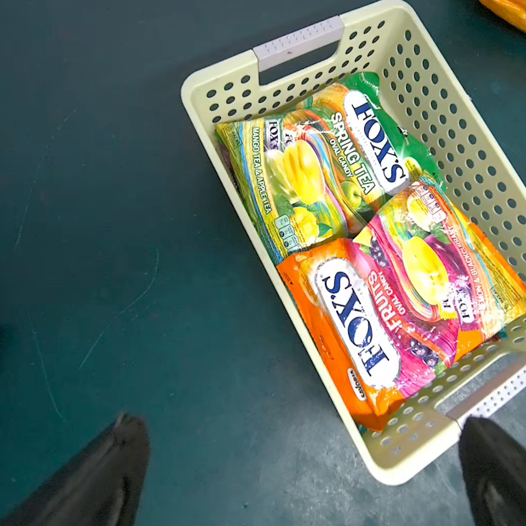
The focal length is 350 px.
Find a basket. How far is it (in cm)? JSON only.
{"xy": [387, 43], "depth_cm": 32.1}
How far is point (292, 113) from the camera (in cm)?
30.4
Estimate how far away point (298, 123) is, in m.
0.298
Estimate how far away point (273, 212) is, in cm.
28.1
